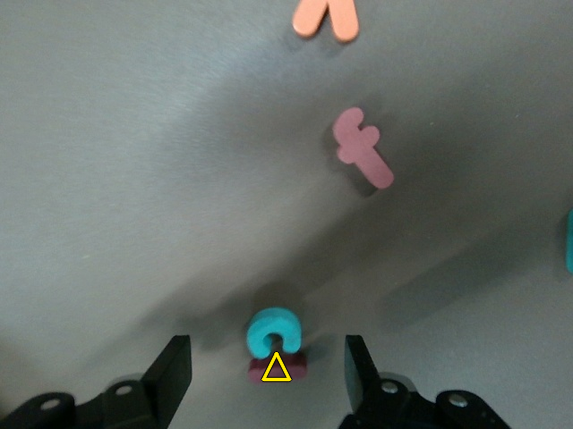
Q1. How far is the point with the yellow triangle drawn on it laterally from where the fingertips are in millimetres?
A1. 4 to the right

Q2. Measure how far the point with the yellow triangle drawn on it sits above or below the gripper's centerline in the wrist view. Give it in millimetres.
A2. 7 down

